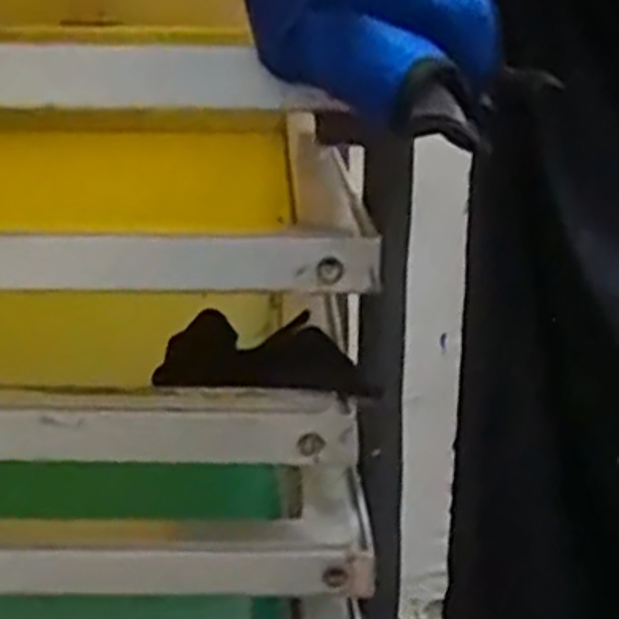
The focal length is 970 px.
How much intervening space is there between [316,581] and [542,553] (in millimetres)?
804

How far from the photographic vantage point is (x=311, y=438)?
17.51 inches

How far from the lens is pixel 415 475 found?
1255 millimetres

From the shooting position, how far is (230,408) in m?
0.450

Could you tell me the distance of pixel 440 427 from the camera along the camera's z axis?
1204mm

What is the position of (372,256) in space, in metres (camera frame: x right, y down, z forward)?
(0.027, -0.023, 0.428)

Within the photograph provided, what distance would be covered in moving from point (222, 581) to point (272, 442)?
0.285ft

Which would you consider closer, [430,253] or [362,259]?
[362,259]

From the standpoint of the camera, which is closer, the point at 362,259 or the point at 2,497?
the point at 362,259

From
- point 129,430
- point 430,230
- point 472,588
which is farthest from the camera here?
point 472,588

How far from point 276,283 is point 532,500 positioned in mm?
807

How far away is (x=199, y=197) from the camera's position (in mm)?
633

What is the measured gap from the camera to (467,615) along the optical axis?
1.316m

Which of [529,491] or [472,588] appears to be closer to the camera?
[529,491]

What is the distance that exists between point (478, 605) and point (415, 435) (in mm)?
269

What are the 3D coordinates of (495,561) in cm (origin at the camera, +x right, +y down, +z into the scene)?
(24.1, 32.5, 124.5)

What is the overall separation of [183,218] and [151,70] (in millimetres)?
261

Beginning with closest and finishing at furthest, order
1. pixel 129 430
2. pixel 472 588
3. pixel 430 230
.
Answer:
pixel 129 430 → pixel 430 230 → pixel 472 588

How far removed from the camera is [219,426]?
440 millimetres

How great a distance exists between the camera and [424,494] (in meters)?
1.254

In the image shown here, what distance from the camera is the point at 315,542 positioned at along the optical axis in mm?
485

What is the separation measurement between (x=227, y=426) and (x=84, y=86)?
159 millimetres

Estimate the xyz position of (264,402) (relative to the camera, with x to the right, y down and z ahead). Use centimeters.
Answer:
(-2.1, 4.4, 45.6)
